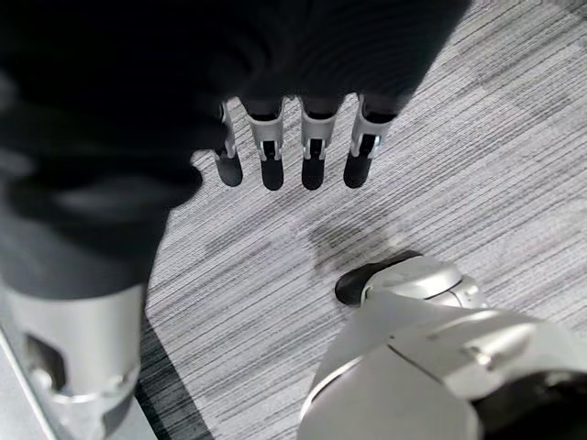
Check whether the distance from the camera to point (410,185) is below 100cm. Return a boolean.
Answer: true
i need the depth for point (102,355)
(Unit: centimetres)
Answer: 7.2cm
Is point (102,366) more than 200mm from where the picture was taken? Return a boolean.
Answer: false
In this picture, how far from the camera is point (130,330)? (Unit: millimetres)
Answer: 76mm
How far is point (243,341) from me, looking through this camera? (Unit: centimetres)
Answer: 58.4cm
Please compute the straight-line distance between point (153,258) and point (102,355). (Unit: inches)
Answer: 1.0in
